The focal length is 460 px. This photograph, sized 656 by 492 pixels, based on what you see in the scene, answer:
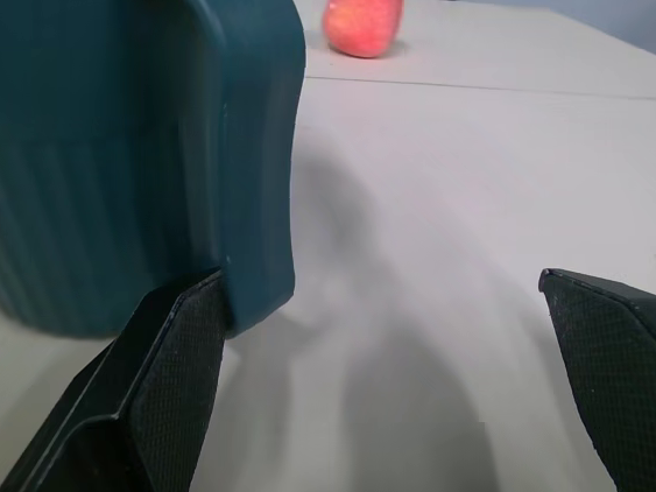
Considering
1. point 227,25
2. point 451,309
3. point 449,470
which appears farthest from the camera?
point 451,309

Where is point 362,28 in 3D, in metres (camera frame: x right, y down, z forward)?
(0.026, -0.161, 0.341)

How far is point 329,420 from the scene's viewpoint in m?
0.103

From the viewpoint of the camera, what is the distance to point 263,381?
10.8 cm

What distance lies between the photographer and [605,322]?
0.253ft

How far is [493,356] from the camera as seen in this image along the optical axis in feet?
0.406

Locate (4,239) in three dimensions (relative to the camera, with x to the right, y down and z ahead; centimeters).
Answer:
(-6.9, -0.1, 9.6)

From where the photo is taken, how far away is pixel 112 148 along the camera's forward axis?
85 millimetres

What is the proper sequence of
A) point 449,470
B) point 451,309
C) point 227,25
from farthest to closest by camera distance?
point 451,309 > point 449,470 > point 227,25

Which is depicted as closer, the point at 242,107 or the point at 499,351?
the point at 242,107

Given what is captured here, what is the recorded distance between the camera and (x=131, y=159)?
0.286 ft

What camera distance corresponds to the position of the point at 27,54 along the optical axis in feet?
0.241

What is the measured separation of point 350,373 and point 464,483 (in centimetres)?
3.5

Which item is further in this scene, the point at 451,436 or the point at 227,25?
the point at 451,436

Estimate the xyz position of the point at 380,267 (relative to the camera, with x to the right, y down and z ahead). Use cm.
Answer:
(1.7, 0.7, 14.7)

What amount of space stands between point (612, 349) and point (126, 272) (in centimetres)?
9.8

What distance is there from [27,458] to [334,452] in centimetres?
6.1

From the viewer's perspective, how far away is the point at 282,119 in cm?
8.4

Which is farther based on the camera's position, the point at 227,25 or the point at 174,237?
the point at 174,237

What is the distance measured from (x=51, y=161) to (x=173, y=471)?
0.194 ft

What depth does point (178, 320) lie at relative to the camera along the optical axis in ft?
0.231

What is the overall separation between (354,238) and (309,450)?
7.7 cm

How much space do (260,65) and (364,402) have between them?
76 mm
